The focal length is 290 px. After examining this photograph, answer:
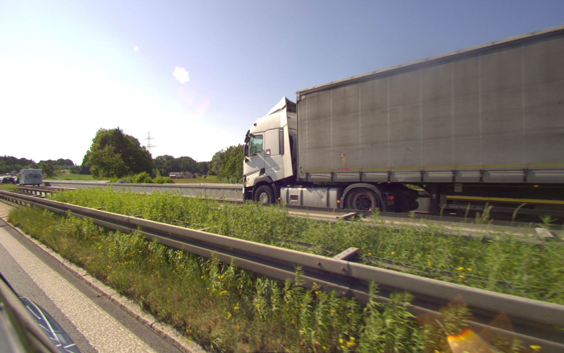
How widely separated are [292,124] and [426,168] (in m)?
4.47

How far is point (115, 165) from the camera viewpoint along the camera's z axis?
6083 cm

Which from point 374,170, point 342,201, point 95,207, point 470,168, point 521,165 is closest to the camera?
point 521,165

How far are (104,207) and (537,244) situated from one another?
786 cm

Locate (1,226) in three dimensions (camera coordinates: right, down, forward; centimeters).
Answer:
(-914, 164, 970)

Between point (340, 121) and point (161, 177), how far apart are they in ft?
117

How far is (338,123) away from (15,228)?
10.1m

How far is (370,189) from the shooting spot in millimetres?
8615

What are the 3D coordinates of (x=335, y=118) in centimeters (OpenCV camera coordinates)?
(172, -164, 868)

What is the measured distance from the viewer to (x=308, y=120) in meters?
9.42

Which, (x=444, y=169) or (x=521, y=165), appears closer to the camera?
(x=521, y=165)

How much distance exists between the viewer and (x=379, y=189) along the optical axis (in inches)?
332

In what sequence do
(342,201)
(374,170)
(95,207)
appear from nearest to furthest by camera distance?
(95,207), (374,170), (342,201)

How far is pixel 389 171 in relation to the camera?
7.71 metres

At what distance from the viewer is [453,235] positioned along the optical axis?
2.73 m

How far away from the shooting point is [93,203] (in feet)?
24.1

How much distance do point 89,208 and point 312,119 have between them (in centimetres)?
663

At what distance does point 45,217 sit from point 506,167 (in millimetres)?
11538

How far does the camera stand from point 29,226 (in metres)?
7.94

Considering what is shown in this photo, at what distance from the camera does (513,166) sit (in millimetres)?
5949

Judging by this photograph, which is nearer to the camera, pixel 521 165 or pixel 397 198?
pixel 521 165

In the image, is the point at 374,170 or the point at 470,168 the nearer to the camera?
the point at 470,168

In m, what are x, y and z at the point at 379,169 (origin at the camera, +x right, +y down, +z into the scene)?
(2.68, -0.16, 7.73)
